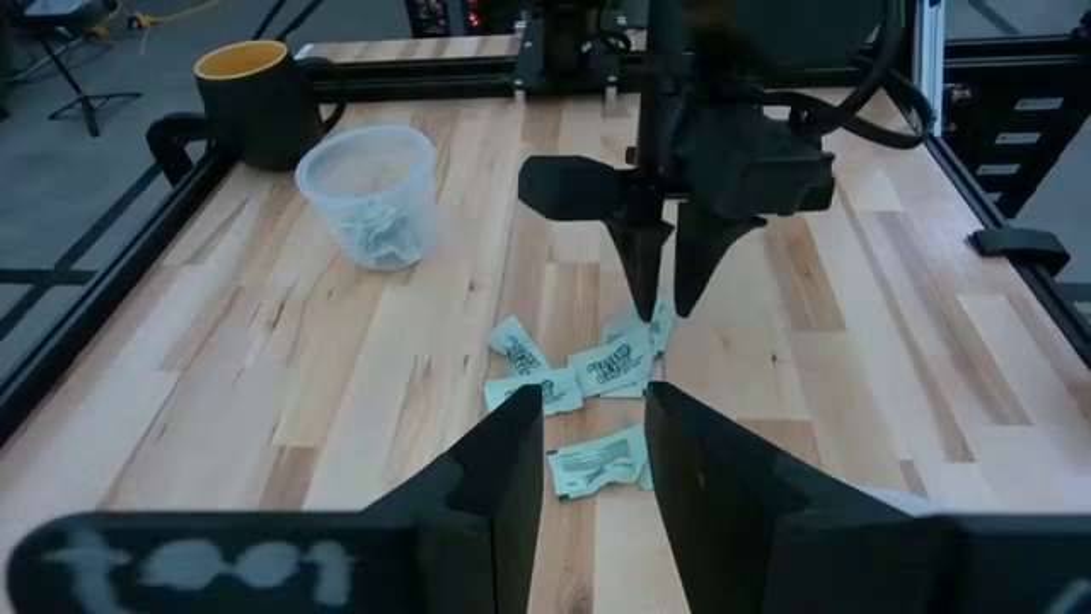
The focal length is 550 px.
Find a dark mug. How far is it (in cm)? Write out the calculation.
Pixel: (266, 125)
Edge pixels: (270, 41), (270, 169)
Apparent span = 169 - 41 = 128 px
Real span: about 12.3 cm
Distance from the camera = focal length * real span / apparent span = 550 * 12.3 / 128 = 52.9 cm
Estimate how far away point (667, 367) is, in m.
0.38
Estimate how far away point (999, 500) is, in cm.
30.5
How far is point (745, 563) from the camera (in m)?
0.07
